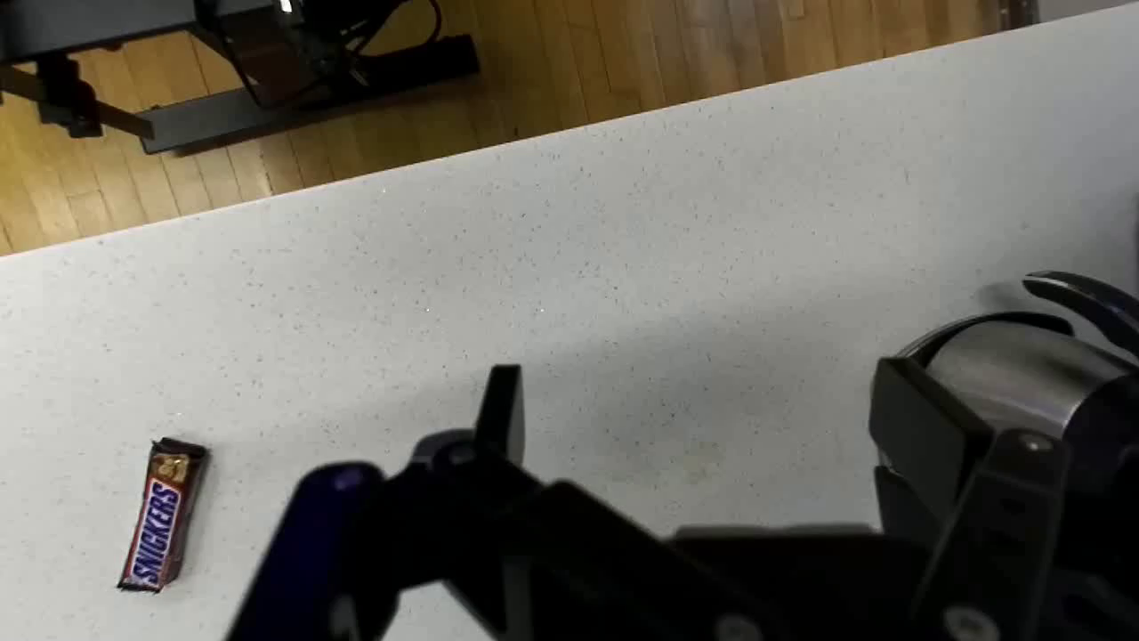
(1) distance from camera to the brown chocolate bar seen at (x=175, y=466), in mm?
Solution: I'd estimate 463 millimeters.
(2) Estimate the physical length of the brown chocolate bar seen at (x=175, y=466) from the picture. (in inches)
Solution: It measures roughly 4.4 inches.
